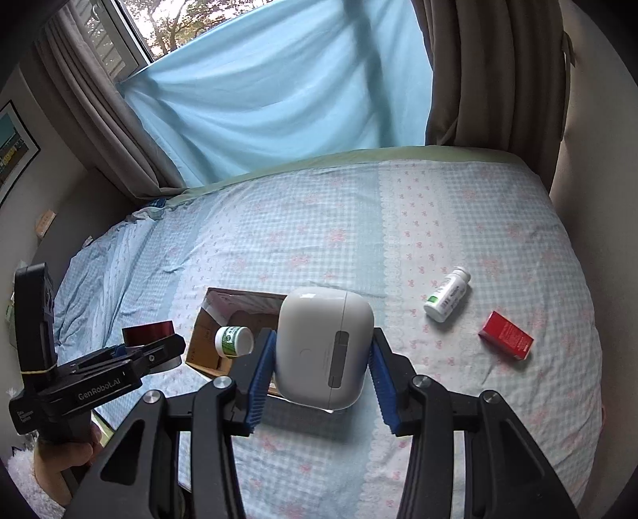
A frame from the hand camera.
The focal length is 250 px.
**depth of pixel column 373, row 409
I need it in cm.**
36.3 centimetres

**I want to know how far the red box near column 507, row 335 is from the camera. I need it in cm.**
30.8 centimetres

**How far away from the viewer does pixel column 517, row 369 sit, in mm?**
299 millimetres

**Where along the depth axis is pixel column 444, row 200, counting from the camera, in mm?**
518 millimetres

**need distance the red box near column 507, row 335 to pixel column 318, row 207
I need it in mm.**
525 millimetres

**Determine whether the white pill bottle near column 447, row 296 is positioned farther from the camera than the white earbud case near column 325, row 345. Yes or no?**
Yes

